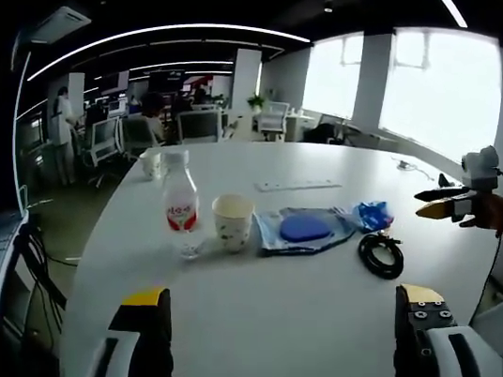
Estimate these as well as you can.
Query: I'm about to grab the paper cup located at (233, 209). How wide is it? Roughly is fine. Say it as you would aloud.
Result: six centimetres
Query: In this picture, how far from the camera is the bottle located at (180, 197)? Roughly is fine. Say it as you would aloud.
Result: twenty-four centimetres
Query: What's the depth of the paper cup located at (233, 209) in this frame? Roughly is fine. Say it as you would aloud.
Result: thirty-four centimetres
